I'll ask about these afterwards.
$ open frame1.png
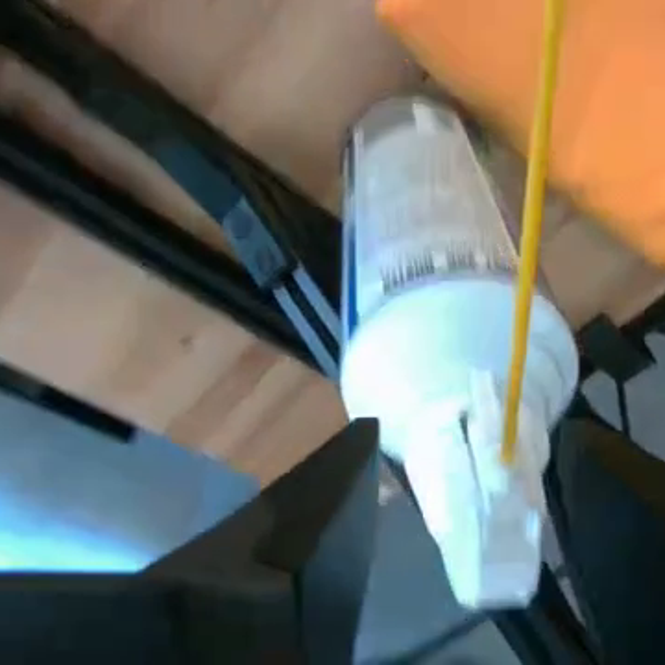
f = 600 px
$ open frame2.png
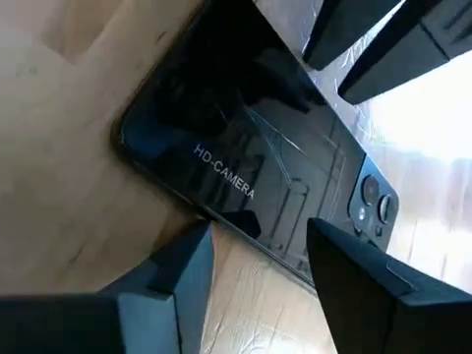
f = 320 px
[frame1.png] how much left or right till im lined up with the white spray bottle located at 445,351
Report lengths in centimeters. About 0.2 cm left, I think.
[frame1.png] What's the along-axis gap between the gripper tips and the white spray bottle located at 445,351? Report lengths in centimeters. 4.5 cm ahead.
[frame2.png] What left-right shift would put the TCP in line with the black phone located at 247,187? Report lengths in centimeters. Best guess: 0.6 cm left.
